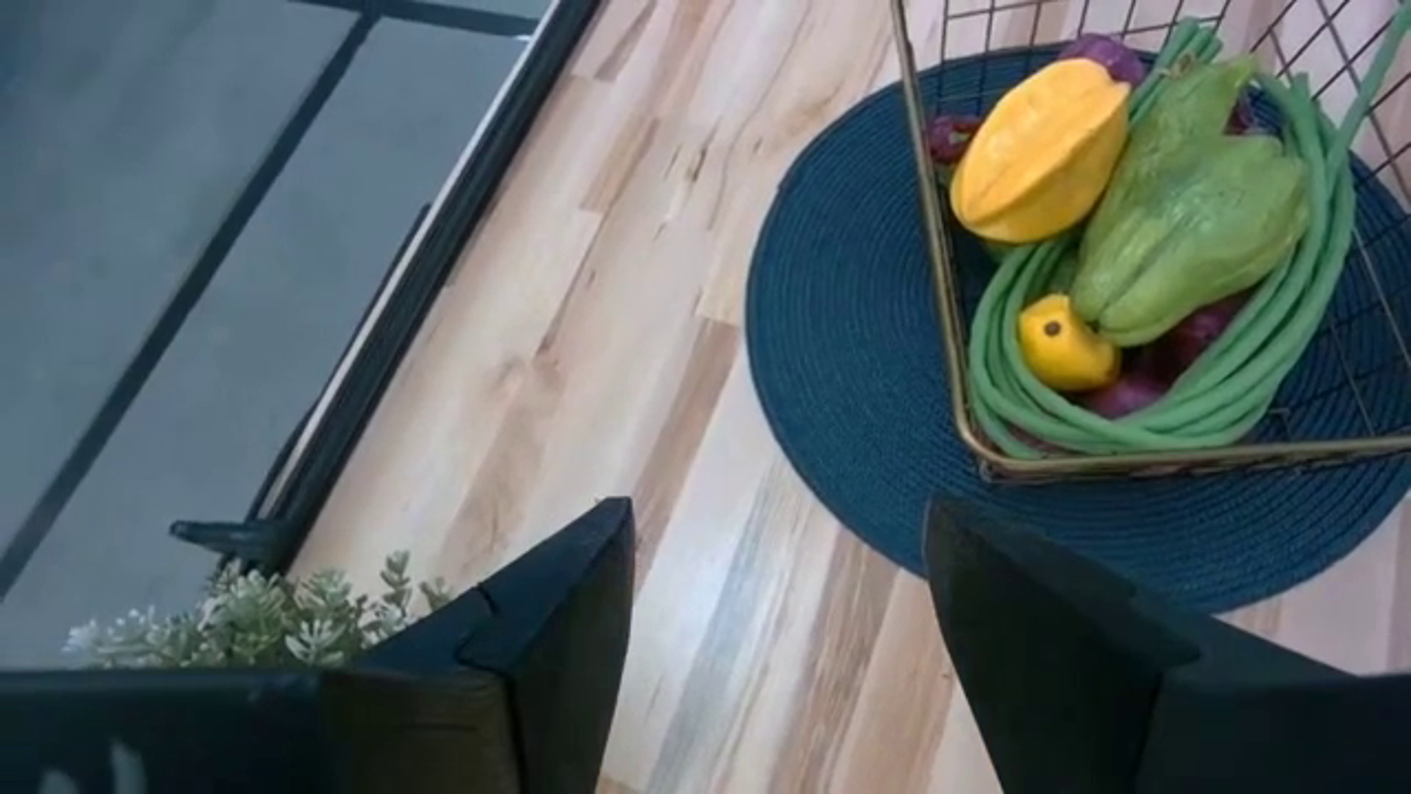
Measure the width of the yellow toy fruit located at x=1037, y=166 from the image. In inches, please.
Around 2.7 inches, I'd say.
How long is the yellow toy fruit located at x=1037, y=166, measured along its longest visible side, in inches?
About 3.8 inches.
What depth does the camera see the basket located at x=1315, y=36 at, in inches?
The basket located at x=1315, y=36 sits about 17.4 inches away.
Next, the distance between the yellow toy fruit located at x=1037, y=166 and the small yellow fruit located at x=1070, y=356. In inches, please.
It comes to 3.7 inches.
